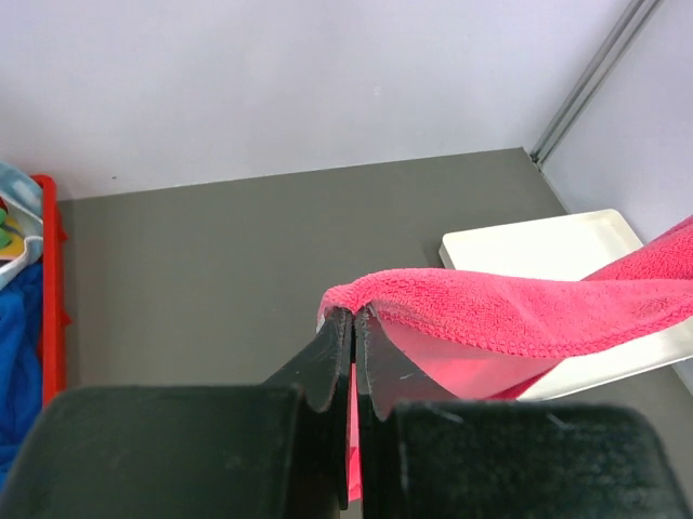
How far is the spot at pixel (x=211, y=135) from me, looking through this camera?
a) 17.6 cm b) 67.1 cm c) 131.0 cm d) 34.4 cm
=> b) 67.1 cm
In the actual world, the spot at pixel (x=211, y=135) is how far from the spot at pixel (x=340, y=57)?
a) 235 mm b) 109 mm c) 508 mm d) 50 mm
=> a) 235 mm
